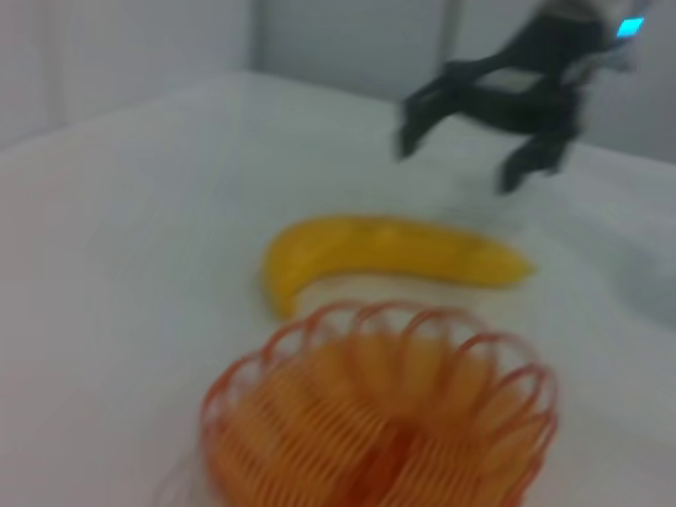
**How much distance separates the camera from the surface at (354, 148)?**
roughly 74.7 centimetres

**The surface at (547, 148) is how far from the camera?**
roughly 50.0 centimetres

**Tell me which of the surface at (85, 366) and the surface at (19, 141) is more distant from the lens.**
the surface at (19, 141)

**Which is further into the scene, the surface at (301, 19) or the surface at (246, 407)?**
the surface at (301, 19)

